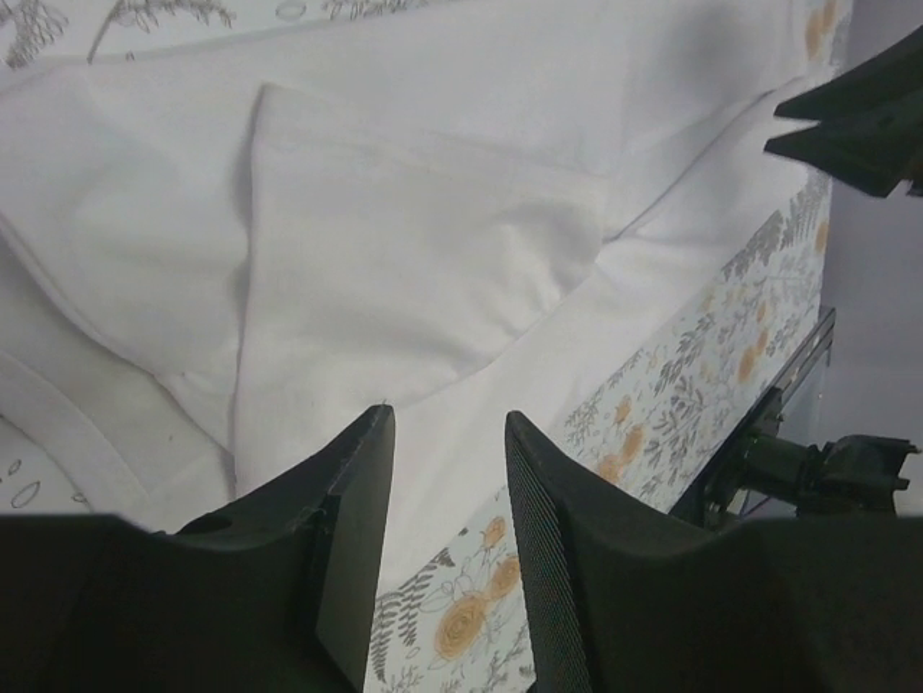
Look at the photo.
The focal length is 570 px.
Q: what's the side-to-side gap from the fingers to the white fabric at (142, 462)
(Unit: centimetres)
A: 9.9 left
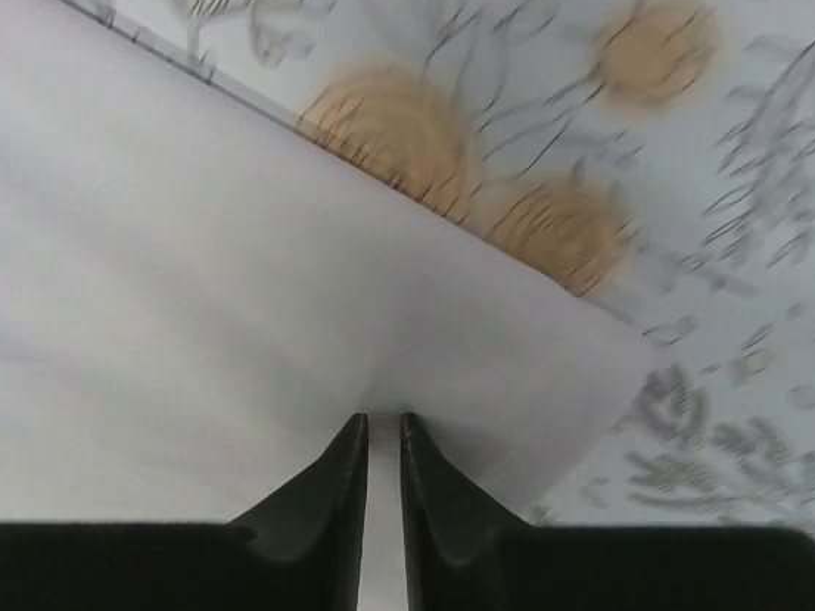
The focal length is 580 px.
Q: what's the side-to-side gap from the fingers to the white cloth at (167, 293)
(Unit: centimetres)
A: 5.2 left
